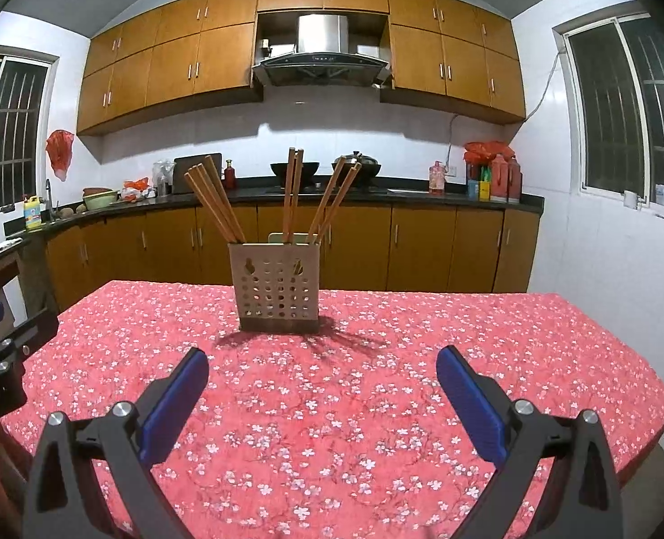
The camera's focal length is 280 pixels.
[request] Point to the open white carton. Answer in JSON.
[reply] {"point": null}
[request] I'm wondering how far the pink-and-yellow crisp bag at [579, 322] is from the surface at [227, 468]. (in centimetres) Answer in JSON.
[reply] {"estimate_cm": null}
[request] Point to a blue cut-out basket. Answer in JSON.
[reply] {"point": null}
